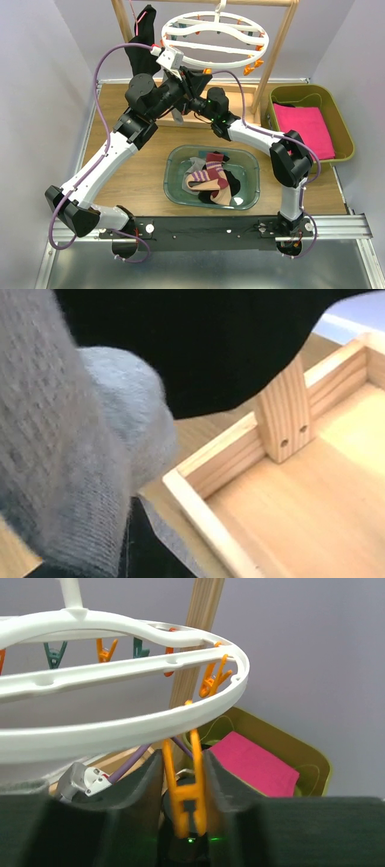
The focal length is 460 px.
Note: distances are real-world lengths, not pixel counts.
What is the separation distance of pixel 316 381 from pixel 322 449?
65 millimetres

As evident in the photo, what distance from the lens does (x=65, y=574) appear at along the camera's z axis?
8.2 cm

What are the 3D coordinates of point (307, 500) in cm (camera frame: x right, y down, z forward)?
(10.1, 5.9, 41.9)

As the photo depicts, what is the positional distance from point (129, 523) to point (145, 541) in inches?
0.44

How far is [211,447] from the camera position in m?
0.422

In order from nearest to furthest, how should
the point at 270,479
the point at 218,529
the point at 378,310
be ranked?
the point at 218,529
the point at 270,479
the point at 378,310

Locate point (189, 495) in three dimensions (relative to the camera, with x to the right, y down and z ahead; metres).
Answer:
(-0.004, 0.053, 0.391)

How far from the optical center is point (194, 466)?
16.18 inches

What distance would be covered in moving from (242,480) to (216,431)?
7.5cm

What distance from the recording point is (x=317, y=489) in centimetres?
42.4

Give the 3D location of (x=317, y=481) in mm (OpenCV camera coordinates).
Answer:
(112, 44, 430)

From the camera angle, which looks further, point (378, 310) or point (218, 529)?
point (378, 310)

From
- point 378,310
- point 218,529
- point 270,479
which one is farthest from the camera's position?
point 378,310

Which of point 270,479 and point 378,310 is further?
point 378,310

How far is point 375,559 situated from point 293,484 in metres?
0.097

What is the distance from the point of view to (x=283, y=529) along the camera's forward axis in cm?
40.6

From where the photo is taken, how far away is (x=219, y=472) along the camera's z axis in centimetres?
43.1

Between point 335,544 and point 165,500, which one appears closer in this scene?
point 335,544

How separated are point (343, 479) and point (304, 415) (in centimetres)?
6.6

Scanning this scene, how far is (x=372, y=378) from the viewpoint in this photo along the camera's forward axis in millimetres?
484

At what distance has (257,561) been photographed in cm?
39.2

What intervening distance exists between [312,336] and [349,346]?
0.116 metres

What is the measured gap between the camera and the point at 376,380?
1.577ft
